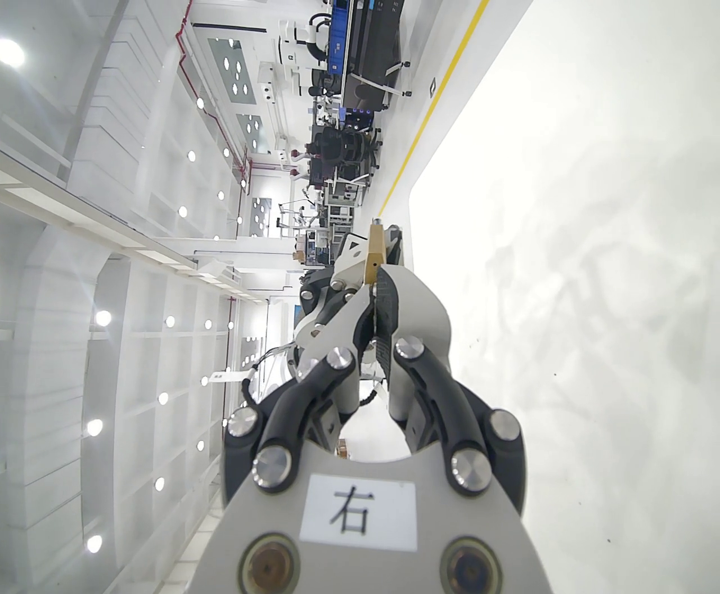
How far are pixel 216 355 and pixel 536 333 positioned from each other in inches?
263.84

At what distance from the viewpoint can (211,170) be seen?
18.684 ft

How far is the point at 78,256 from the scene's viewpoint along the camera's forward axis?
9.294ft

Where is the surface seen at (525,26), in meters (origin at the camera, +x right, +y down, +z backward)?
(0.170, -0.269, -0.264)

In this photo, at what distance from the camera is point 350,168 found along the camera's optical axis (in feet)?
15.194

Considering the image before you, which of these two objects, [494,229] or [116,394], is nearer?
[494,229]

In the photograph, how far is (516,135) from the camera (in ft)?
0.951

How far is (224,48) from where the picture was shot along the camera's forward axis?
16.474ft

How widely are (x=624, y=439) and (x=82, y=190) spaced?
4.482 meters

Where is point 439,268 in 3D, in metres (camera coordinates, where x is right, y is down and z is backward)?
(0.136, -0.020, -0.484)

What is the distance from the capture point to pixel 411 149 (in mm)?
2816

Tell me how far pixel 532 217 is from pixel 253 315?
6.940 metres

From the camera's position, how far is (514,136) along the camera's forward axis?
0.293 meters

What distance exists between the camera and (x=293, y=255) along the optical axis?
5962 millimetres

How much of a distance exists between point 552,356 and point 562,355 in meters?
0.011

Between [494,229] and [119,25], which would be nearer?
[494,229]

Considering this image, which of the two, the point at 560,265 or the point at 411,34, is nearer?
the point at 560,265
